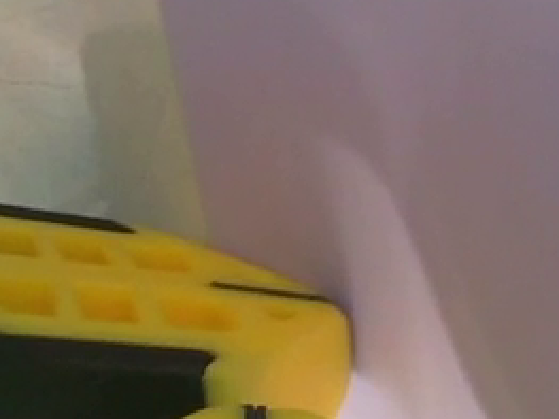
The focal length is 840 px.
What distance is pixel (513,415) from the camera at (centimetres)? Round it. Looks like 12 cm.
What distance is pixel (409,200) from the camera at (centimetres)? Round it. Looks like 12 cm.
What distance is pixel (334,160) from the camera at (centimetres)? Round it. Looks like 12 cm.
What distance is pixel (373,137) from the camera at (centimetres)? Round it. Looks like 12 cm.
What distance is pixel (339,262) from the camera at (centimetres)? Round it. Looks like 13 cm.
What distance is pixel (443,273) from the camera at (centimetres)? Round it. Looks like 12 cm.
